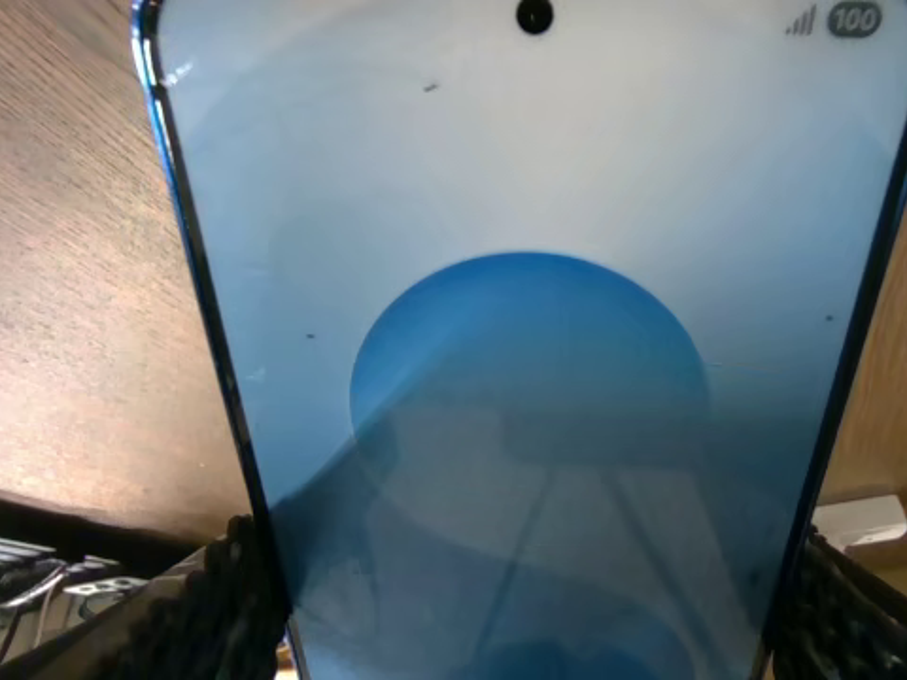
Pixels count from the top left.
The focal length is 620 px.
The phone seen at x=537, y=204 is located 58 mm from the end effector's fingertips.
